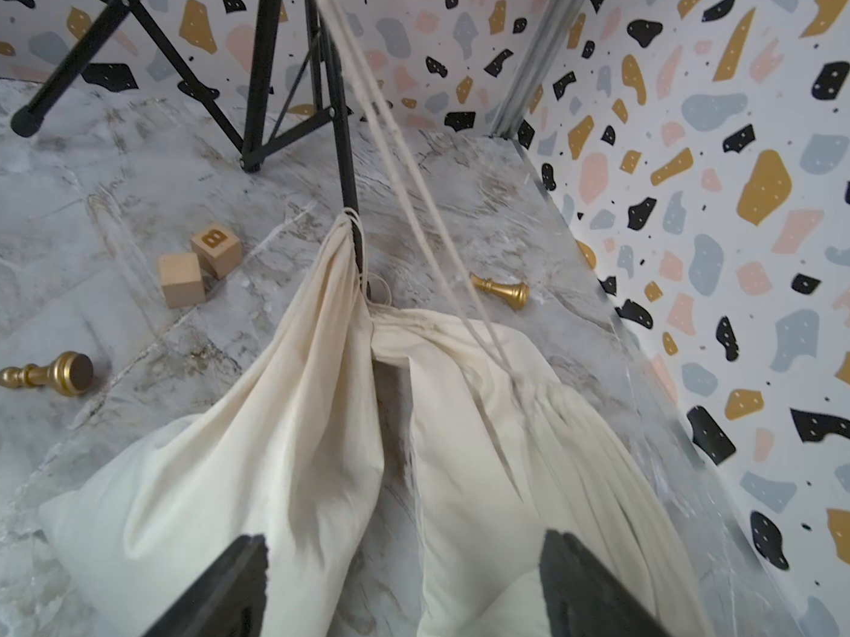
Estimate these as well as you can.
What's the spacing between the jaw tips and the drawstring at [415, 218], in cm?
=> Estimated at 42.0 cm.
